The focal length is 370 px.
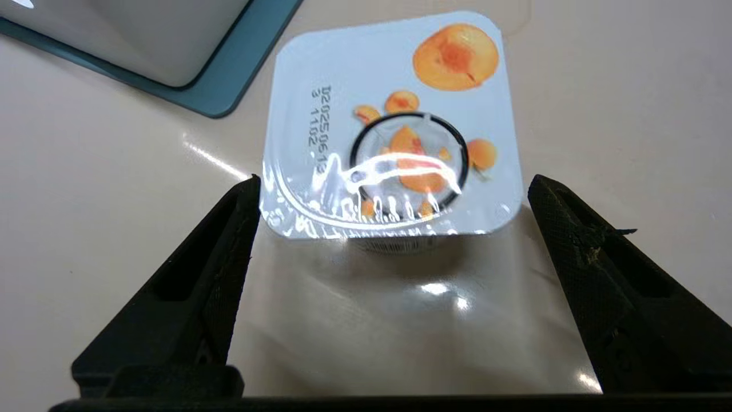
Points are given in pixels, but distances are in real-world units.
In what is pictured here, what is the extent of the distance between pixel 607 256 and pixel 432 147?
0.05 meters

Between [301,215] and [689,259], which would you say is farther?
[689,259]

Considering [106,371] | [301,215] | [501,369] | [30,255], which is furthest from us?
[30,255]

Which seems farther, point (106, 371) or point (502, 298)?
point (502, 298)

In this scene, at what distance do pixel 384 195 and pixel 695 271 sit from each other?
0.398 ft

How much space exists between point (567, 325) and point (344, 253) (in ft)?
0.28

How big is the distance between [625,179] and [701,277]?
42 mm

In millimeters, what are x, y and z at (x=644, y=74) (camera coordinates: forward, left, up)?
(158, -118, 57)

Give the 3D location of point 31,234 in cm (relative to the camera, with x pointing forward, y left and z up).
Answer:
(17.8, 16.1, -1.2)

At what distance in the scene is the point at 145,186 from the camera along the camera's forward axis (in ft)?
0.58

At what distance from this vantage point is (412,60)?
0.10m

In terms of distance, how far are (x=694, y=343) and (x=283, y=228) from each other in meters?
0.09

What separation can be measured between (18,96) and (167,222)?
0.432ft

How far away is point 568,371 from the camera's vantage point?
128 millimetres

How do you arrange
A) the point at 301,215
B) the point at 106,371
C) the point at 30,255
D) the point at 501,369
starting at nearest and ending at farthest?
the point at 106,371
the point at 301,215
the point at 501,369
the point at 30,255

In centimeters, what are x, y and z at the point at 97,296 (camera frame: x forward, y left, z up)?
(16.3, 11.8, -3.8)

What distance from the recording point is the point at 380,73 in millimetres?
105

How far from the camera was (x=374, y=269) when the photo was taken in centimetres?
14.9

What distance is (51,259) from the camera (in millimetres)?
172

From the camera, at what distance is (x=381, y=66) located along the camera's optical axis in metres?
0.11

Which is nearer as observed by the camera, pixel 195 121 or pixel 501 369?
pixel 501 369

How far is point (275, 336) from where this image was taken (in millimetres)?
146

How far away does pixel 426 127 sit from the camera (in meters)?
0.10
